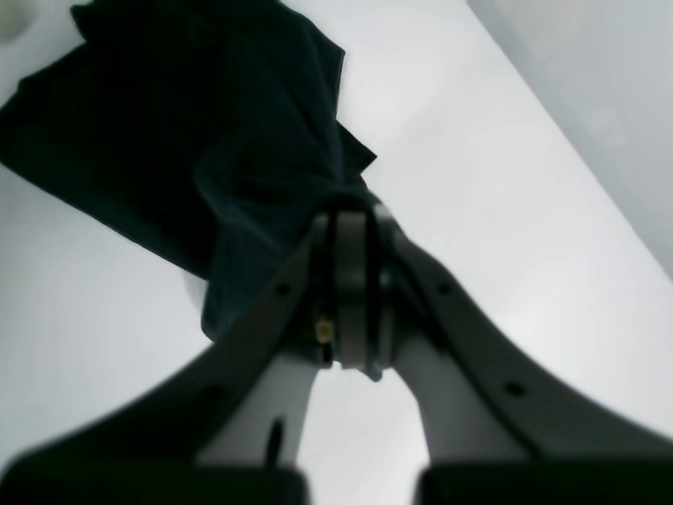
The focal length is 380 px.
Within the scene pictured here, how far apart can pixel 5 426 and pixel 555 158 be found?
0.563 meters

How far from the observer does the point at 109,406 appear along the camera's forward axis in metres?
0.287

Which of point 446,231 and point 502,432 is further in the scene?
point 446,231

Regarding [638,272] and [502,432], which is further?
[638,272]

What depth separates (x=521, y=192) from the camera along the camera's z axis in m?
0.417

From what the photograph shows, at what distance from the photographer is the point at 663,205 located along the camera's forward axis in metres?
0.460

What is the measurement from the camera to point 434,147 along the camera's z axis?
1.318 feet

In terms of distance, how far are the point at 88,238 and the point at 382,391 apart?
0.870ft

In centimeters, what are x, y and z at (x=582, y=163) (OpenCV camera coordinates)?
(30.3, -11.0, 45.2)

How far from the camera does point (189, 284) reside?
0.301 metres

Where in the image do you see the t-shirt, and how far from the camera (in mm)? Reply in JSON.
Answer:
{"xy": [195, 127], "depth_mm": 299}

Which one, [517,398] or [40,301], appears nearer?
[517,398]

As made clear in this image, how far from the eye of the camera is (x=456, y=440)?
2.66 inches

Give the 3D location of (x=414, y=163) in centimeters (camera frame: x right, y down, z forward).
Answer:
(8.1, -9.2, 39.1)

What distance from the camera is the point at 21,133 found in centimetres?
29.9

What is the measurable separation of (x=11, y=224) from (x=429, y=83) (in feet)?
1.302

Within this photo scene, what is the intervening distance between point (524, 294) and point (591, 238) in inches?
4.93

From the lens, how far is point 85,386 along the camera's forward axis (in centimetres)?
28.7
